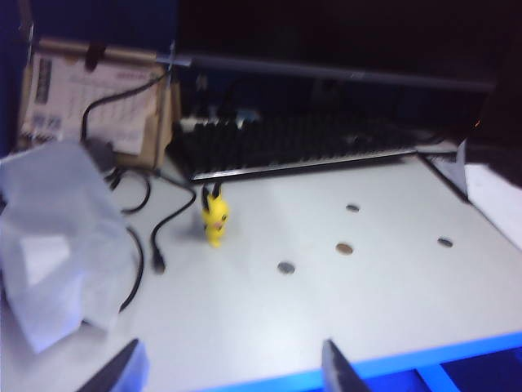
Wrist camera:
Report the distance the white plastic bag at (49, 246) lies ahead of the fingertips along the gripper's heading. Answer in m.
0.205 m more.
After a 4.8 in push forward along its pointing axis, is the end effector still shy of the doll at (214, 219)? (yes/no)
Yes
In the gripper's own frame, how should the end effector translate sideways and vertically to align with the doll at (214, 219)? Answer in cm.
The in-plane displacement from the gripper axis to the doll at (214, 219) amounts to 5.0 cm to the left and 13.1 cm down.
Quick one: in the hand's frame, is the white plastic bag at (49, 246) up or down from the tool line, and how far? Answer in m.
It's 0.122 m down in the gripper's frame.
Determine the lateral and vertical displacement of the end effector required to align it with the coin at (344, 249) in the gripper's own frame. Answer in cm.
Shift 9.7 cm to the right and 18.8 cm down.
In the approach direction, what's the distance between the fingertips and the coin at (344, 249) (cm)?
29.0 cm or so.
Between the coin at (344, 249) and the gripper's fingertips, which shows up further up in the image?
The coin at (344, 249) is further up in the image.
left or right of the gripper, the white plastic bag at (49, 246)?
Left.
